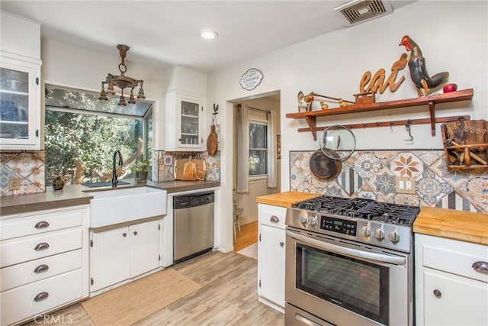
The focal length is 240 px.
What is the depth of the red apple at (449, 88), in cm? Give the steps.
Opposite edges: (442, 89), (457, 86)
Physical size ≈ 10.0 cm
Size in the image = √((457 - 442)² + (89 - 86)²) = 15 px
Depth = focal length × physical size / size in the image = 240 × 10.0 / 15 = 160.0 cm
